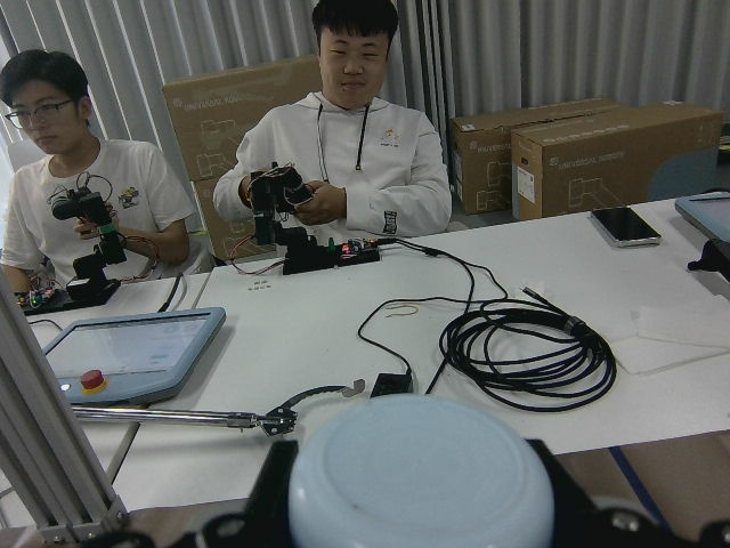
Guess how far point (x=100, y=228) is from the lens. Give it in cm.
Approximately 104.8 cm
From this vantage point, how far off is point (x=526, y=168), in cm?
Approximately 269.5 cm
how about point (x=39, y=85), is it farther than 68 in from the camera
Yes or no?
No
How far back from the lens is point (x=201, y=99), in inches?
Approximately 104.0 in
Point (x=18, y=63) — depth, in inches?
Approximately 48.2 in
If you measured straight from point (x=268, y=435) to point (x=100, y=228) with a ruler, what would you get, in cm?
Approximately 63.6 cm
